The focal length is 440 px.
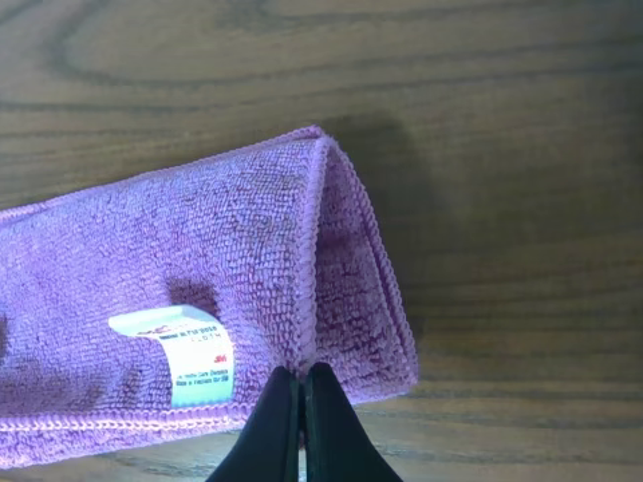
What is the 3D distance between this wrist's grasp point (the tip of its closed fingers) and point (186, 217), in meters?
0.065

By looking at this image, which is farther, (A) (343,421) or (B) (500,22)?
(B) (500,22)

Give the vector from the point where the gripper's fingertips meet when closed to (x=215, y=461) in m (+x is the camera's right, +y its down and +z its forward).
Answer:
(-0.033, 0.046, 0.061)

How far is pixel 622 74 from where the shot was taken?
152 millimetres

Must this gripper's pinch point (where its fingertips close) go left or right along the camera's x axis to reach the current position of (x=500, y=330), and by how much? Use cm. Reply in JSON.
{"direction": "right", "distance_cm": 6.4}

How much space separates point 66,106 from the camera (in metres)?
0.203

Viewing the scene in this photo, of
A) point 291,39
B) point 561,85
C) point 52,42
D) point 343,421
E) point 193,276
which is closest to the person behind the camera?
point 343,421

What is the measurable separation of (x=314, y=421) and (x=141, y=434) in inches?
4.36

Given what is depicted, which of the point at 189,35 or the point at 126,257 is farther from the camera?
the point at 189,35

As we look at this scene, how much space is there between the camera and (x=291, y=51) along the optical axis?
7.15 inches

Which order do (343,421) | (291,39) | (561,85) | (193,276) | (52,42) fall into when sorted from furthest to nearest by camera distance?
(52,42) > (291,39) > (561,85) > (193,276) > (343,421)

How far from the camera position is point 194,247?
0.128m

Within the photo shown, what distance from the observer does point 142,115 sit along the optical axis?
19.2 cm

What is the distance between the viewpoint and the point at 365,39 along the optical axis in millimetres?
175

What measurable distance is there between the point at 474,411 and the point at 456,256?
0.165ft

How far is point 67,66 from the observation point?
208 millimetres

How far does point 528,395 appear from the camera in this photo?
139 millimetres

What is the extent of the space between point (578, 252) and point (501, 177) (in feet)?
0.112

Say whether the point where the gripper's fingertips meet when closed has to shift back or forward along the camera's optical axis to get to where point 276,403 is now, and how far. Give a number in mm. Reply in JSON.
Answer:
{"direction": "back", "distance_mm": 21}

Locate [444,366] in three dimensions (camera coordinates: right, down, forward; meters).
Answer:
(0.040, 0.041, 0.146)

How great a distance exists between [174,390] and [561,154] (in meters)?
0.150

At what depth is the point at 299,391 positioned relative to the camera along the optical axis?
8.6 cm

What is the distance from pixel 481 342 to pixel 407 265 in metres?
0.034

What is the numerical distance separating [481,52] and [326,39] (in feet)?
0.200

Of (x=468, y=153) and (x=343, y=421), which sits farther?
(x=468, y=153)

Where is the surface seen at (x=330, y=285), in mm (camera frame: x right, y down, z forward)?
(2, 14, 132)

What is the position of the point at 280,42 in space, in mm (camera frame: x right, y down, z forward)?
(-18, -85, 183)
